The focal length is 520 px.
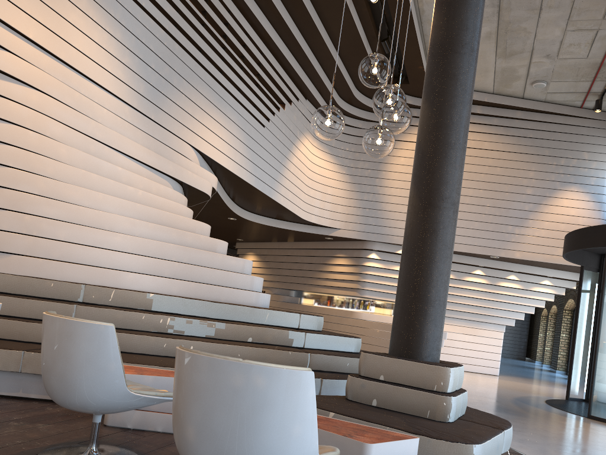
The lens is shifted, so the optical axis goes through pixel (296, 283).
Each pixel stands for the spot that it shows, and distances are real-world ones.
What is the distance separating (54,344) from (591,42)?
9.92 m

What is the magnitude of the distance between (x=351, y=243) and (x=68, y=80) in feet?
27.1

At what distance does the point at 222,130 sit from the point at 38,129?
3.35 m

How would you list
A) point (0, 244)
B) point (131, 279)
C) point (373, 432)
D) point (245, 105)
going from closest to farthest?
1. point (373, 432)
2. point (0, 244)
3. point (131, 279)
4. point (245, 105)

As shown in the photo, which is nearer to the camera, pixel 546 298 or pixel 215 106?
pixel 215 106

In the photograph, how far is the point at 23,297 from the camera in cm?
441

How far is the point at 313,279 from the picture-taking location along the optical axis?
13540mm

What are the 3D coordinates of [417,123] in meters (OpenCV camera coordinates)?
(2.71, -3.60, 11.73)

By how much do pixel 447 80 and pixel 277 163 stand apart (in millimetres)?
5986

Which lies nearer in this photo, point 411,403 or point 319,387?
point 411,403

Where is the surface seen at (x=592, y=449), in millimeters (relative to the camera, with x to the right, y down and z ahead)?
(2867, 1604, 5067)

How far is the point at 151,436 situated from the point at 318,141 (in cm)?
915

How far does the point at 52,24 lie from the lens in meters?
4.58

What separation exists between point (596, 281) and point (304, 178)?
235 inches

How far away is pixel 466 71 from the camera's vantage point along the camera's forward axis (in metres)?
3.83

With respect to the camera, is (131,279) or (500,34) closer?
(131,279)

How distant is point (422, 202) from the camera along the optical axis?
12.5ft

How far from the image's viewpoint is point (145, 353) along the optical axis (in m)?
4.50

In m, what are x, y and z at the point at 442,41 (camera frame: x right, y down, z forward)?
(1.08, -1.79, 3.87)

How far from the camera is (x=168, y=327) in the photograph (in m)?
4.78

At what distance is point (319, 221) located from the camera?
11.6 metres

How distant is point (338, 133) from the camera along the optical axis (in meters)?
2.53

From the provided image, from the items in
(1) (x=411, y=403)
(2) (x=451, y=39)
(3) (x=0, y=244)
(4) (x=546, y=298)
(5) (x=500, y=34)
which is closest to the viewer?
(1) (x=411, y=403)
